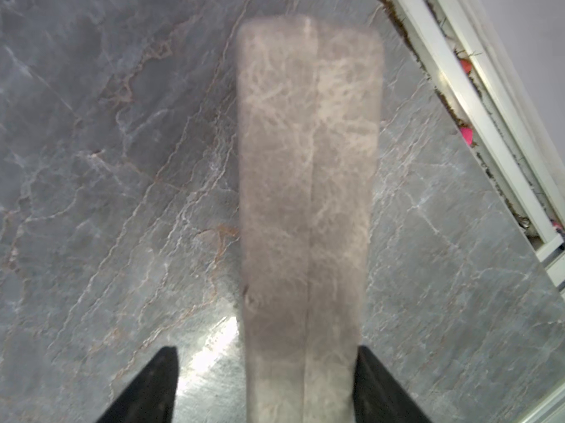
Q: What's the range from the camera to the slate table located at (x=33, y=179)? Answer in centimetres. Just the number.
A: 11.1
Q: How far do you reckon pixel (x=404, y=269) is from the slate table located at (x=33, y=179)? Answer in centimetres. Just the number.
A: 19.1
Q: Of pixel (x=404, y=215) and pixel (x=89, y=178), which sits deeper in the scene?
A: pixel (x=404, y=215)
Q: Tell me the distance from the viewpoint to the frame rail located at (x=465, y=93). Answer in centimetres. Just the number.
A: 14.9
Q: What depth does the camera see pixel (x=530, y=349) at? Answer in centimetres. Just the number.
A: 21.4
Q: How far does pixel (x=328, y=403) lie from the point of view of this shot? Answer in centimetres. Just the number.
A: 9.0
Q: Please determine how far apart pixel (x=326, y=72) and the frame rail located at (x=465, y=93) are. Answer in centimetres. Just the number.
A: 11.8
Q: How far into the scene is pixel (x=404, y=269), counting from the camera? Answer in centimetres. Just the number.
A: 16.9
